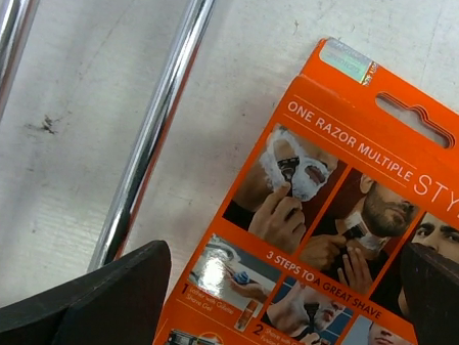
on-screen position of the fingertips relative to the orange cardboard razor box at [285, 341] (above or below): Above.
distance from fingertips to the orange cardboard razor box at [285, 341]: 0.046 m.
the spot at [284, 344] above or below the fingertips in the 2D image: Below.
